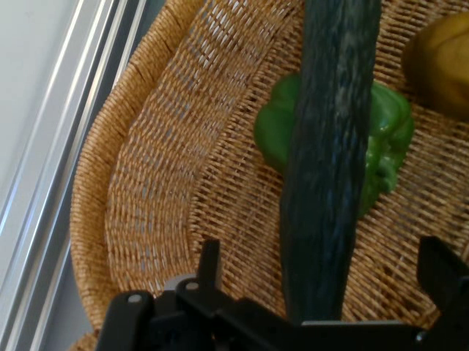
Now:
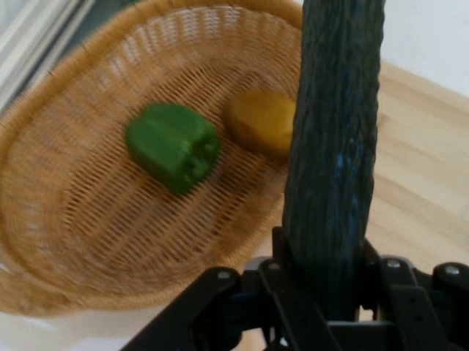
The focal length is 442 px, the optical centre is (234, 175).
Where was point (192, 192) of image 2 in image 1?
[378, 206]
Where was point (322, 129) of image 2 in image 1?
moved
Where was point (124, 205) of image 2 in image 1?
[276, 239]
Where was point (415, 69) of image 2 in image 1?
out of view
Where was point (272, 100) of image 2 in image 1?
out of view
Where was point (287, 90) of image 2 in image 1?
out of view
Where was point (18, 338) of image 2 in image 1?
out of view
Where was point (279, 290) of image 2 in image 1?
on the gripper
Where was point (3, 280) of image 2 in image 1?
out of view
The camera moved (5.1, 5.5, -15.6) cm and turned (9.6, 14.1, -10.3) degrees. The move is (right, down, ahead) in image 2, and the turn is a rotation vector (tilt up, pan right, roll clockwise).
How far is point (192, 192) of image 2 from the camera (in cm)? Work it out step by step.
Match in image 1: (378, 206)
Lens distortion: small
With the camera's turn undone = (378, 206) rotated by (-9.6, -14.1, 10.3) degrees = (253, 294)
Shift in y = 294 - 192 = 102 px
Pixels from centre = 294 - 175 = 119 px
Depth = (focal length · move down - pixels from centre · move ahead) / shift = (442 · 5.5 - 119 · (-15.6)) / 102 = (2431 - (-1856.4)) / 102 = 4287.4 / 102 = 42.0 cm
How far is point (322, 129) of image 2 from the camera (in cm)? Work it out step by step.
Match in image 1: it moved, so can't triangulate
Depth by eye ≈ 14.4 cm
